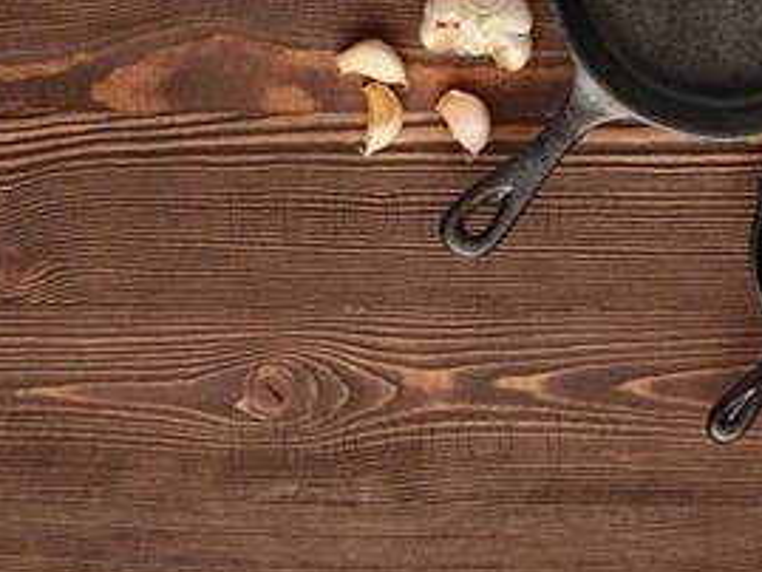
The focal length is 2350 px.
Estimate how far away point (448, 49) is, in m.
1.277
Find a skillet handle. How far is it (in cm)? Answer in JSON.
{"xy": [525, 171], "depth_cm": 122.9}
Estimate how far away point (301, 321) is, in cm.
129.5
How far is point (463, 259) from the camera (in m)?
1.288
